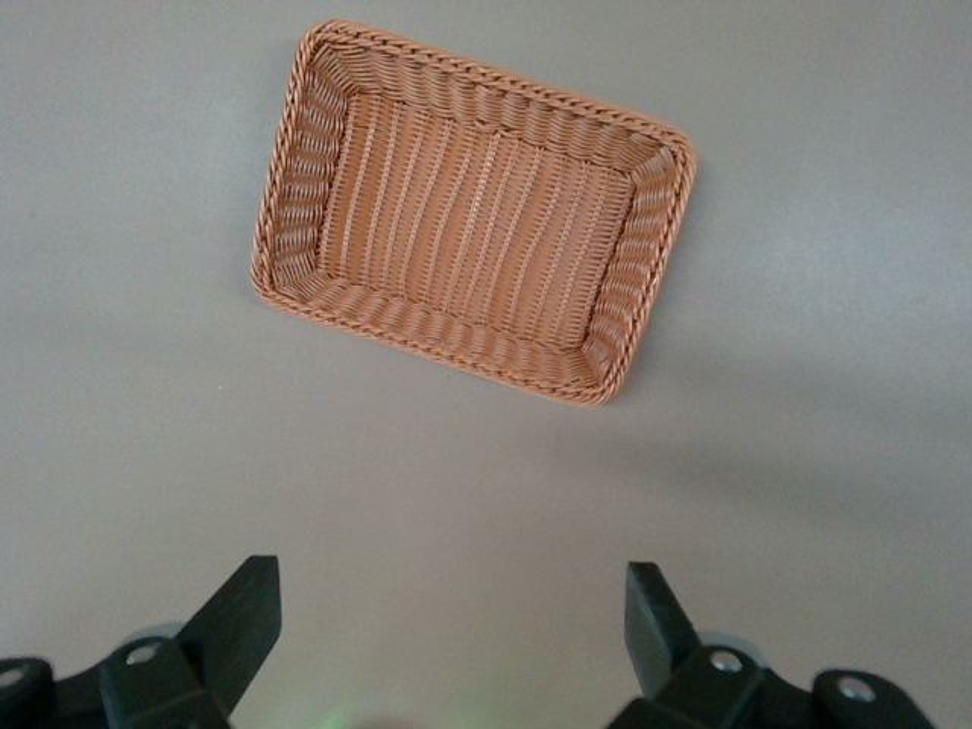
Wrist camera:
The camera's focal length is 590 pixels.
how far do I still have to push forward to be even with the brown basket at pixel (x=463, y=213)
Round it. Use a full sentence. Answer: The gripper's remaining advance to be level with the brown basket at pixel (x=463, y=213) is 40 cm.
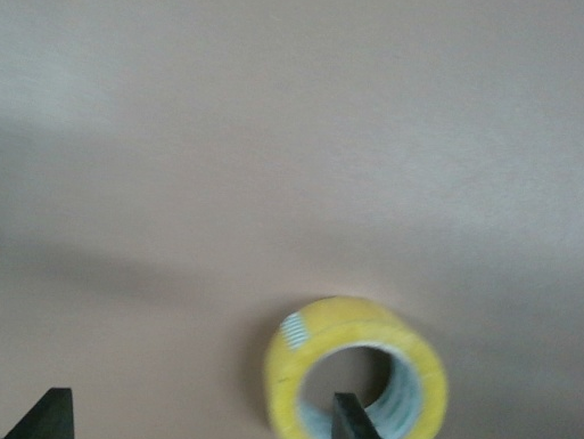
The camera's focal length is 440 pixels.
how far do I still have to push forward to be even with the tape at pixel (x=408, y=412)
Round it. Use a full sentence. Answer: The gripper's remaining advance to be level with the tape at pixel (x=408, y=412) is 12 cm.
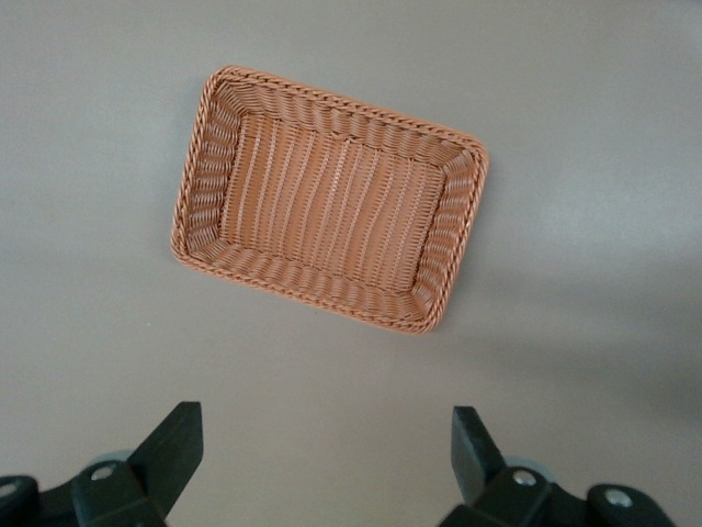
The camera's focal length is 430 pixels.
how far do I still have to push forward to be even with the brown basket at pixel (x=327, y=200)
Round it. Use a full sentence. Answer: The gripper's remaining advance to be level with the brown basket at pixel (x=327, y=200) is 40 cm.
